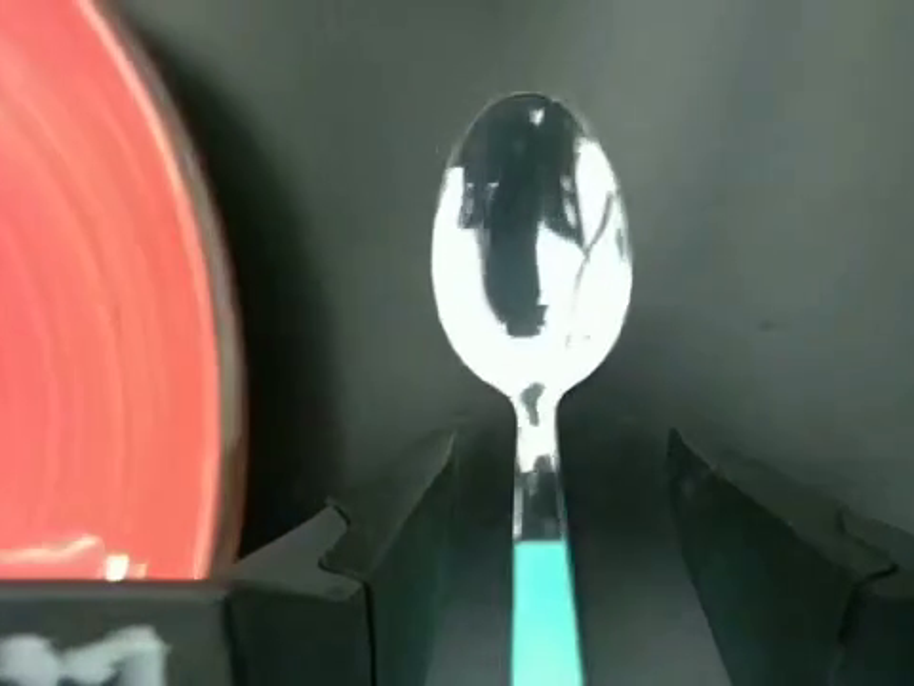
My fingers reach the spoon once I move 0.5 cm left, 3.3 cm up and 1.6 cm forward.
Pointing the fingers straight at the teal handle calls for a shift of 0.3 cm left and 3.4 cm down.
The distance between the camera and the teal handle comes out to 11.4 cm.
